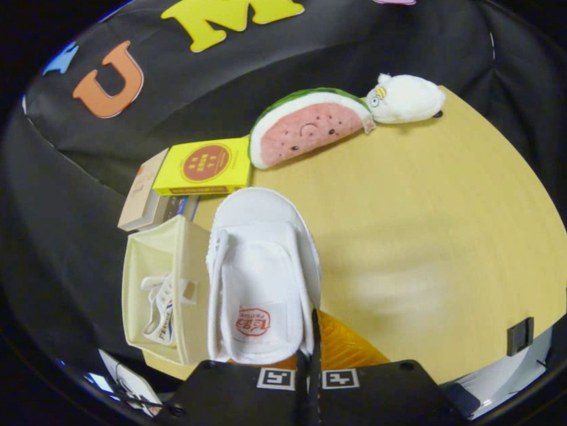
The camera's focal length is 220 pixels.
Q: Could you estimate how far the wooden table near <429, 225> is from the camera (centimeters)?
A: 31cm
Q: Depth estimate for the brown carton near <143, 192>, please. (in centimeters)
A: 54cm
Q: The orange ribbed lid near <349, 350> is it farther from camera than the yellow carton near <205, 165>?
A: No
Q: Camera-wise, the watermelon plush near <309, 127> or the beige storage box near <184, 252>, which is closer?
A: The beige storage box
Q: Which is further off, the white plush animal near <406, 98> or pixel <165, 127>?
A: Pixel <165, 127>
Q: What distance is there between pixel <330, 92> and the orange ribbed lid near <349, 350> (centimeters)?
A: 51cm
